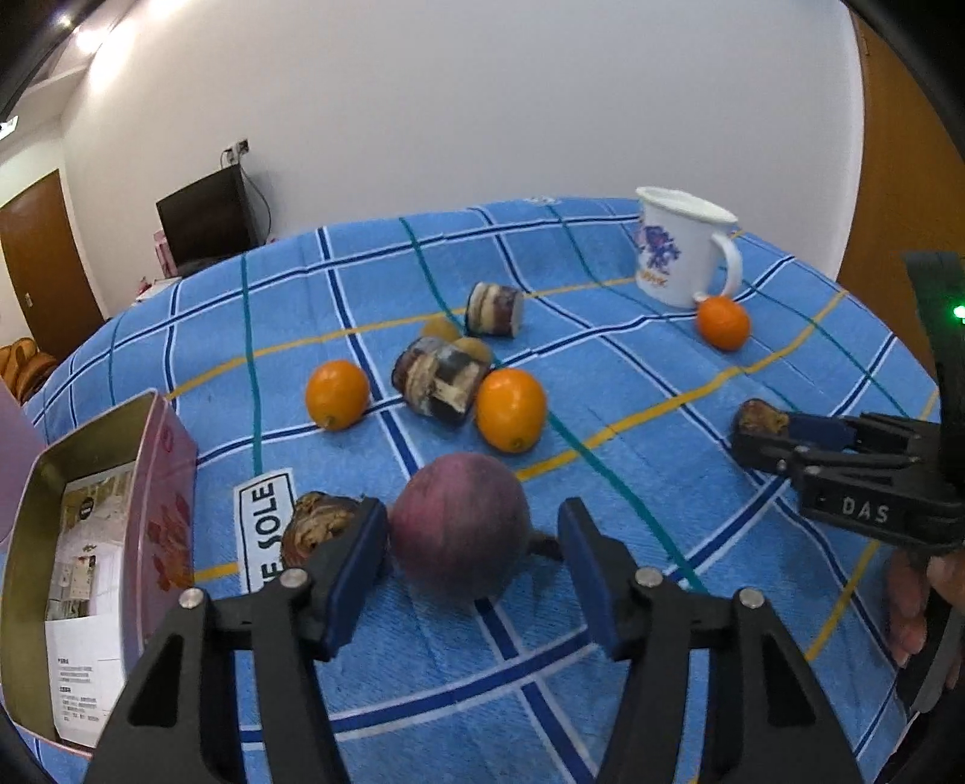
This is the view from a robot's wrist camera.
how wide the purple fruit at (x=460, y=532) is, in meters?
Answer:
0.041 m
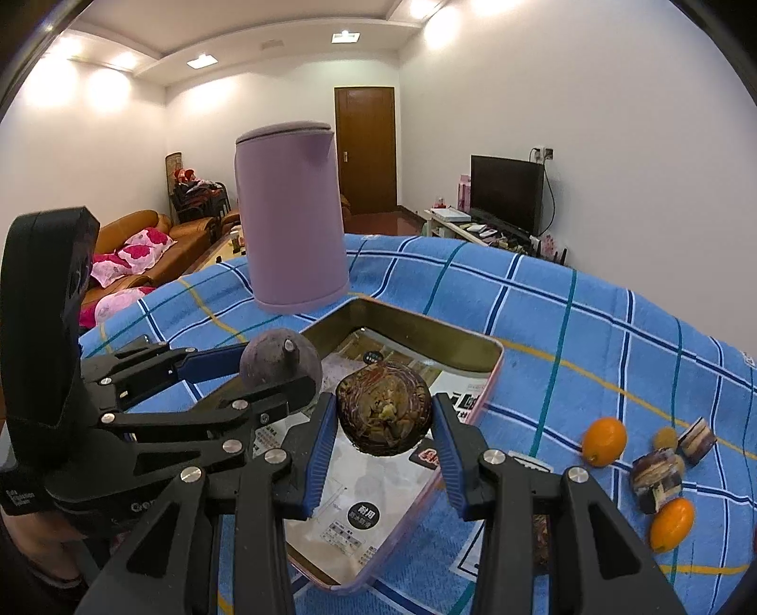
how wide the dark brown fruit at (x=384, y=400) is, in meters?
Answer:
0.037 m
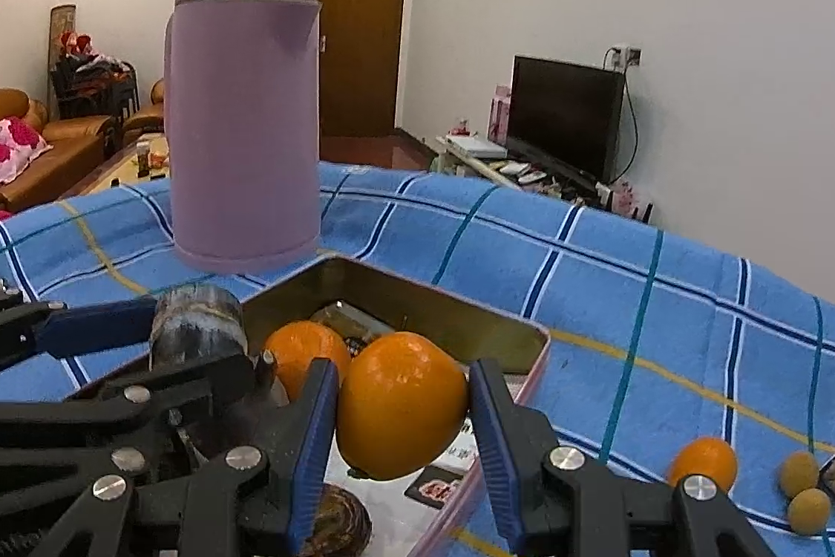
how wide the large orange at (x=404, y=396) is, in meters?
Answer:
0.031 m
